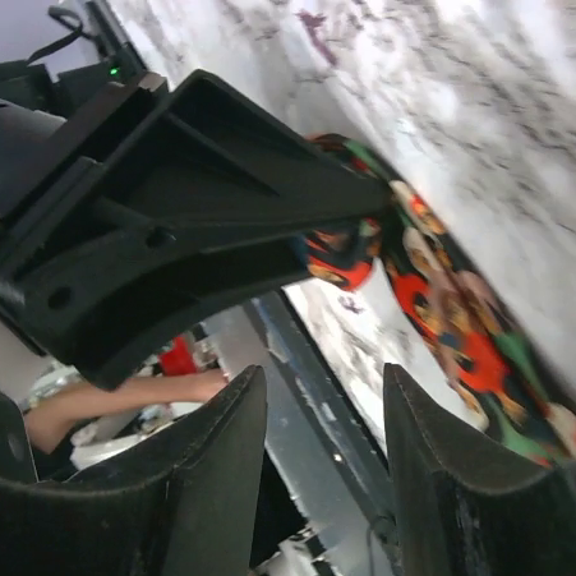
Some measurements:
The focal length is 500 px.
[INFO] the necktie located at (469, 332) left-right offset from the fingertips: 48 millimetres right
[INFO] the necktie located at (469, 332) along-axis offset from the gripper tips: 22 millimetres
